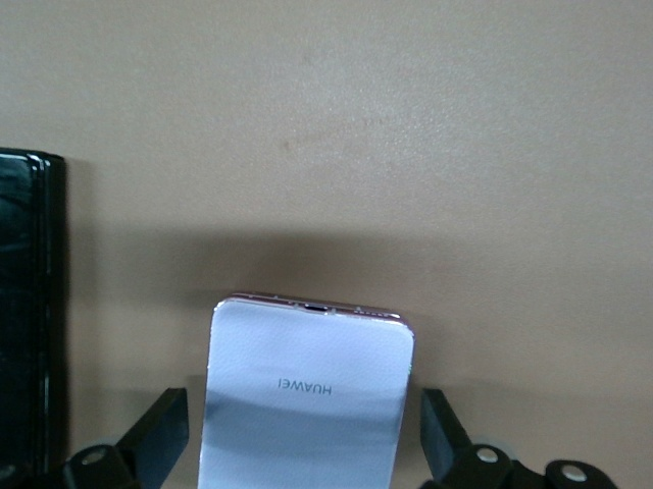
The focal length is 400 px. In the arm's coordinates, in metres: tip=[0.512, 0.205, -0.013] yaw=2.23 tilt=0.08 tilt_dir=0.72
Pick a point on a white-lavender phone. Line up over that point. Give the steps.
White-lavender phone: pixel (306, 402)
Spot straight below the gripper: (304, 398)
Error right in the picture ≈ 0.002 m
Error up in the picture ≈ 0.007 m
Picture right, in the arm's axes = (cos(yaw), sin(yaw)) = (cos(2.23), sin(2.23)) = (-0.612, 0.790)
Picture up, in the arm's axes = (-sin(yaw), cos(yaw)) = (-0.790, -0.612)
Move = error right · picture right + error up · picture up = 0.002 · (-0.612, 0.790) + 0.007 · (-0.790, -0.612) = (-0.007, -0.003) m
Target = tip + move = (0.512, 0.205) + (-0.007, -0.003) = (0.505, 0.202) m
Distance to move = √((-0.007)² + (-0.003)²) = 0.008 m
Lined up to begin with (within 0.02 m)? 0.008 < 0.02, so yes
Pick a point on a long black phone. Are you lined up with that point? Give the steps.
Long black phone: pixel (27, 306)
Spot straight below the gripper: (304, 398)
Error right in the picture ≈ -0.101 m
Error up in the picture ≈ 0.045 m
Picture right, in the arm's axes = (cos(yaw), sin(yaw)) = (cos(2.23), sin(2.23)) = (-0.612, 0.790)
Picture up, in the arm's axes = (-sin(yaw), cos(yaw)) = (-0.790, -0.612)
Move = error right · picture right + error up · picture up = -0.101 · (-0.612, 0.790) + 0.045 · (-0.790, -0.612) = (0.026, -0.107) m
Target = tip + move = (0.512, 0.205) + (0.026, -0.107) = (0.538, 0.098) m
Distance to move = √(0.026² + (-0.107)²) = 0.110 m
Lined up (within 0.02 m)? 0.110 ≥ 0.02, so no
